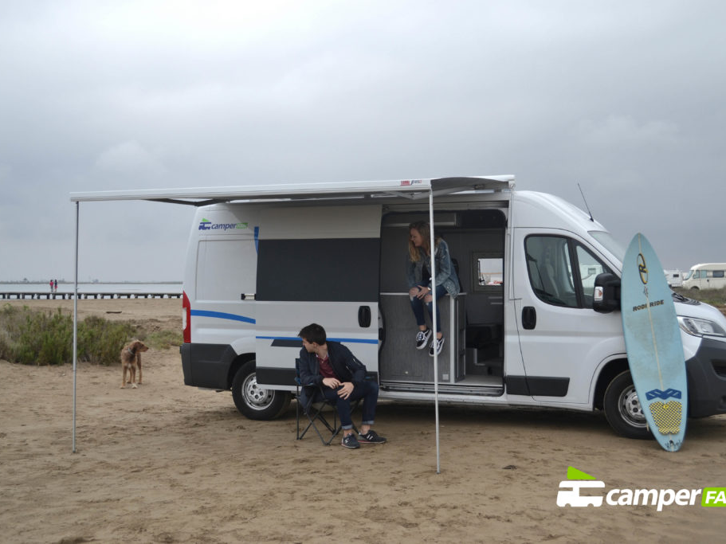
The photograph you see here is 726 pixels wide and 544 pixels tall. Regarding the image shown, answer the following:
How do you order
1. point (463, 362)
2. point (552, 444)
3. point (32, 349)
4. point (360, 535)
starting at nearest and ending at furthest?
point (360, 535)
point (552, 444)
point (463, 362)
point (32, 349)

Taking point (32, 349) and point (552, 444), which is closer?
point (552, 444)

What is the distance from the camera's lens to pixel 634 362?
7092mm

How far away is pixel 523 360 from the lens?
7664 millimetres

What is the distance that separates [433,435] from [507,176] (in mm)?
2820

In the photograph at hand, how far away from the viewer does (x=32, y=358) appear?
45.6 ft

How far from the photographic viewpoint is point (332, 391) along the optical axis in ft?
24.1

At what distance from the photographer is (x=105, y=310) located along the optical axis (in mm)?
33461

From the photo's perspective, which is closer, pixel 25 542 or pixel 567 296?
pixel 25 542

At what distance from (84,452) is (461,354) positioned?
4.25 meters

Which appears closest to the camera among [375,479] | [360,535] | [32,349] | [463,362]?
[360,535]

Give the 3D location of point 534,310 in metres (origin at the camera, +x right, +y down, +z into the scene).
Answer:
(1.75, 0.39, 7.67)

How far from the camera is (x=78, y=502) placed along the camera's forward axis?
5.75 meters

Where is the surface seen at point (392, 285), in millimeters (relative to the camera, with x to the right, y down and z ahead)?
(366, 168, 9325)

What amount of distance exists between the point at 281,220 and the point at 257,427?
239 cm

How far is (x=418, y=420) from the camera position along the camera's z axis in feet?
29.6

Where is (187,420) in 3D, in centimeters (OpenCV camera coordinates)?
(-218, 184, 937)

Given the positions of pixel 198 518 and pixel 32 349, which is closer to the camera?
pixel 198 518

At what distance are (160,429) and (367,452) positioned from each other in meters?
2.82

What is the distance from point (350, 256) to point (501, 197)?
5.76ft

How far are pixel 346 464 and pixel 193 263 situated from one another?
346 centimetres

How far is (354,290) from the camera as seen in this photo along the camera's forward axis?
8197 mm

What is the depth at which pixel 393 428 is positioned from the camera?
8.48 metres
